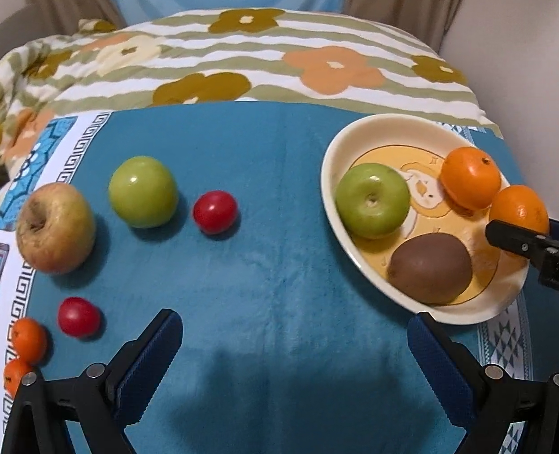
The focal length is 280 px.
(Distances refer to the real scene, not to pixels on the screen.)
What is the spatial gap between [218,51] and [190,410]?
2.820 feet

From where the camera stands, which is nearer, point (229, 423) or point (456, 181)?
point (229, 423)

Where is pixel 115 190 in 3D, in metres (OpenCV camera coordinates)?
(-0.116, -0.026, 0.169)

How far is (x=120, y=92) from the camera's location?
2.033 ft

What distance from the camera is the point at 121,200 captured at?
0.555ft

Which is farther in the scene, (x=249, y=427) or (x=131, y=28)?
(x=131, y=28)

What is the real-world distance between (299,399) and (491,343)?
16.0 cm

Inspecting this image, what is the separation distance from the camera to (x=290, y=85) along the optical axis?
0.61 meters

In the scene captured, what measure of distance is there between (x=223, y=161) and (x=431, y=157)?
0.669 ft

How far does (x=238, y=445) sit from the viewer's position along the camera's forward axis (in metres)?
0.13

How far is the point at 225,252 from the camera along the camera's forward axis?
0.646 feet

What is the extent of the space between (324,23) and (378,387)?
1.07 m

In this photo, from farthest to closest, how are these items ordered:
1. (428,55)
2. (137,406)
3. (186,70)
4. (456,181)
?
(428,55), (186,70), (456,181), (137,406)

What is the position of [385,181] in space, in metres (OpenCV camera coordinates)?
(0.066, -0.029, 0.164)

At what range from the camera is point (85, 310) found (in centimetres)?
15.1

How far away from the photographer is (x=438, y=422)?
134mm

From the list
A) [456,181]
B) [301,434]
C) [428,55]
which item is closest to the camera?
[301,434]

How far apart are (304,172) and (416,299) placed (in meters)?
0.14

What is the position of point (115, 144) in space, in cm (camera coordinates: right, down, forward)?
(-18.0, -9.1, 25.5)

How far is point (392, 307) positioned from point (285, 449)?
12.2cm

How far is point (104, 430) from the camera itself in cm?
4.1

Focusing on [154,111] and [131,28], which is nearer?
[154,111]

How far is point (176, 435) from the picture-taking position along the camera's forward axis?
0.430ft
